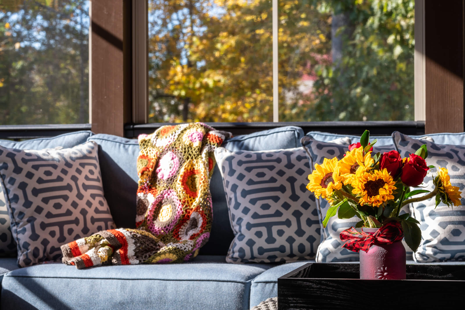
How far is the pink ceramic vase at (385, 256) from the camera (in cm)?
339.2
